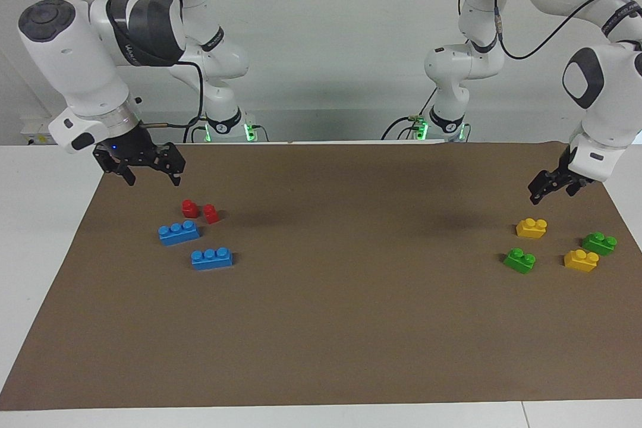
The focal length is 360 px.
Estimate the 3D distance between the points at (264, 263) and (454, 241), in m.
0.530
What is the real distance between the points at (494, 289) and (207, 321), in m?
0.722
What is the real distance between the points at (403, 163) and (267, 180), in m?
0.446
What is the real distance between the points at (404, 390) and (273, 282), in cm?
40.4
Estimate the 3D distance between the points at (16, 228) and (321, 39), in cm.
129.5
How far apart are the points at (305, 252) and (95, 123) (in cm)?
57.7
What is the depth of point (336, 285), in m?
0.942
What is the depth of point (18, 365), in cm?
81.3
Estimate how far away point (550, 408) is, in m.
0.785
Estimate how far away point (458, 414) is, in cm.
77.3
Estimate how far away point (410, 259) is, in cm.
99.0
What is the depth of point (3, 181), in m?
1.111
